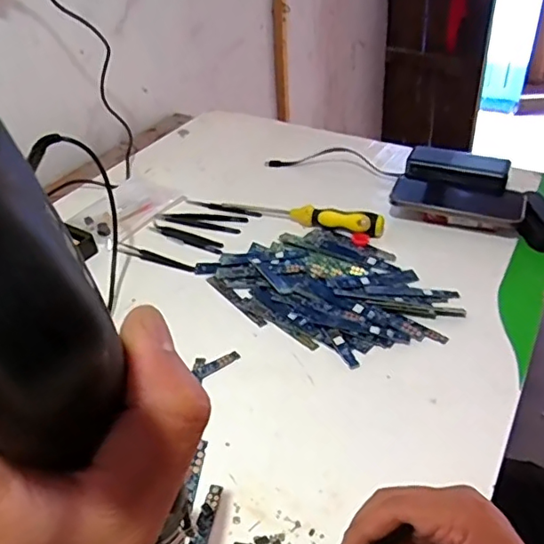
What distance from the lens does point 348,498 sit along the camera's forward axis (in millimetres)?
416

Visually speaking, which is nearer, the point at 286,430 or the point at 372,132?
the point at 286,430

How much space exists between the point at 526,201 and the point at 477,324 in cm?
20.4

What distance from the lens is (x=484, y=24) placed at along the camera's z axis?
1.611m

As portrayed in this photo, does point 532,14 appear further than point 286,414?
Yes

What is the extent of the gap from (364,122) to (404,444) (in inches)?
57.71

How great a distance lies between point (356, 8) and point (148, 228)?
1.171m

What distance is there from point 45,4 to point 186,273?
0.458 metres

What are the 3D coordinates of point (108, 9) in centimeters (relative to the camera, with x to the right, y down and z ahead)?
(-25.4, -40.9, 87.4)

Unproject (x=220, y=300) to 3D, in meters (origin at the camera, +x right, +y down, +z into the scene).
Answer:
(-0.055, 0.031, 0.601)

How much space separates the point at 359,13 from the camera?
1.614 m

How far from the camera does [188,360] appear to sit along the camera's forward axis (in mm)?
533

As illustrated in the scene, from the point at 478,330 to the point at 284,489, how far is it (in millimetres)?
257

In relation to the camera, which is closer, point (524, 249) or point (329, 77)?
point (524, 249)

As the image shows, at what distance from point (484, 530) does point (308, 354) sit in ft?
0.796

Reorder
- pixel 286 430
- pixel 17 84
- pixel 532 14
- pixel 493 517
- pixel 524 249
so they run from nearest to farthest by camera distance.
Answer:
pixel 493 517 < pixel 286 430 < pixel 524 249 < pixel 17 84 < pixel 532 14

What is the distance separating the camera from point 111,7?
2.868 ft

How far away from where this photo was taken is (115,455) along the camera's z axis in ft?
0.450

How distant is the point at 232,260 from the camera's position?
637mm

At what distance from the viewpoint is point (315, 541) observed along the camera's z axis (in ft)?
1.283

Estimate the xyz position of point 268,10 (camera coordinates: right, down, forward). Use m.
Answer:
(-0.009, -0.578, 1.240)

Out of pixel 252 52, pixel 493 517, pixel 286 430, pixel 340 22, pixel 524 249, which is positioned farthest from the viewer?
pixel 340 22

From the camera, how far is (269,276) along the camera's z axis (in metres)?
0.613
